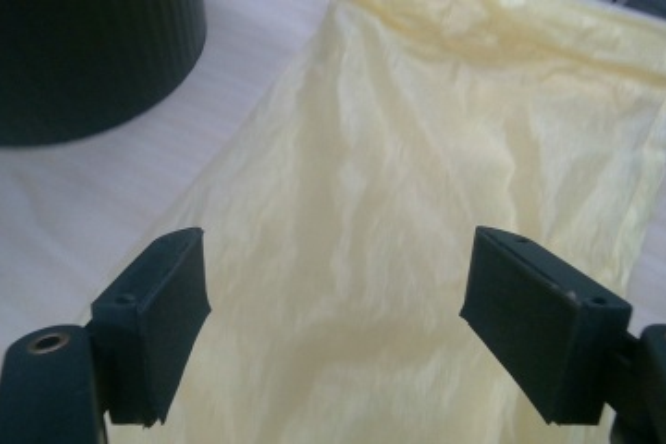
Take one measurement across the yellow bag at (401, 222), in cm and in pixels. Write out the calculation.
Physical size ≈ 25.9 cm
Opposite edges: (161, 222), (644, 222)
Size in pixels = 644 - 161 = 483 px
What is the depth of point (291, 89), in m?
0.25
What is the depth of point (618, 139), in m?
0.25
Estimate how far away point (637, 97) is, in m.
0.27
